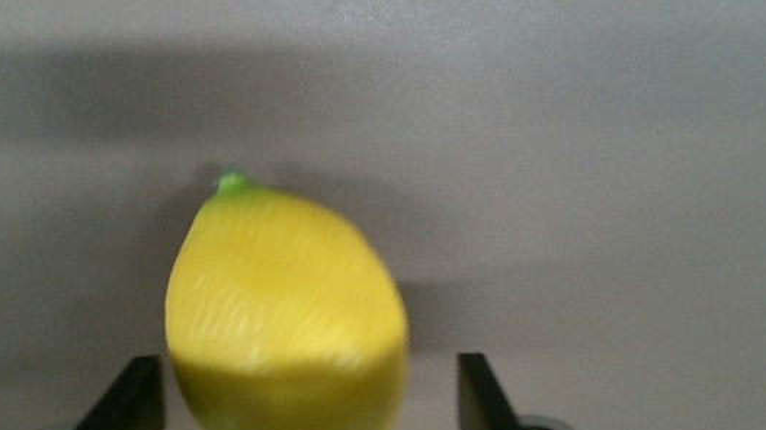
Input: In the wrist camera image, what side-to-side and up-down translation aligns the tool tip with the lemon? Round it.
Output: 0in to the left; 1in up
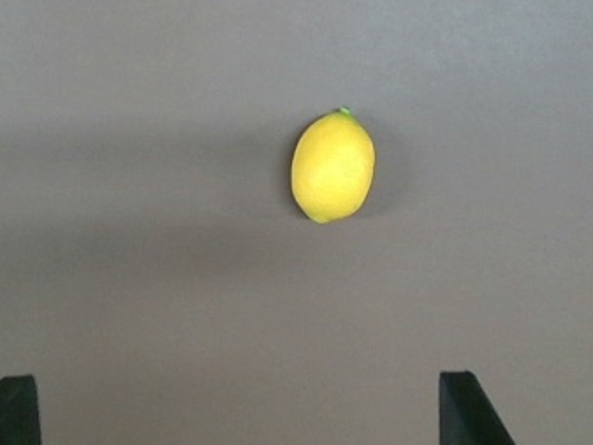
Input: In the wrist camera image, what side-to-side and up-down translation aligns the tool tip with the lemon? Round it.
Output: 2in to the right; 0in up
